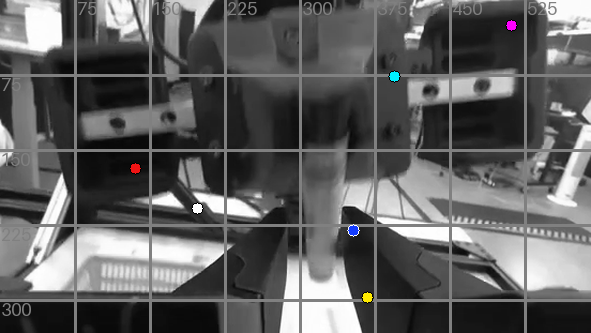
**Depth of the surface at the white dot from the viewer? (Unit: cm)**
Its depth is about 57 cm.

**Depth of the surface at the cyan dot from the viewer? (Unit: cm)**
The camera is 12 cm from the surface at the cyan dot.

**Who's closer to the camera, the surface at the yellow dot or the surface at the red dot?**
The surface at the yellow dot is closer to the camera.

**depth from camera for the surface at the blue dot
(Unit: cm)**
About 9 cm from the camera.

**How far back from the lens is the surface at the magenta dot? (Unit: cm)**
Estimated at 14 cm.

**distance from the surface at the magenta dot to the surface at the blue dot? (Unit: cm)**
11 cm

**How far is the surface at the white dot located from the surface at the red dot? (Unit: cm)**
Around 44 cm.

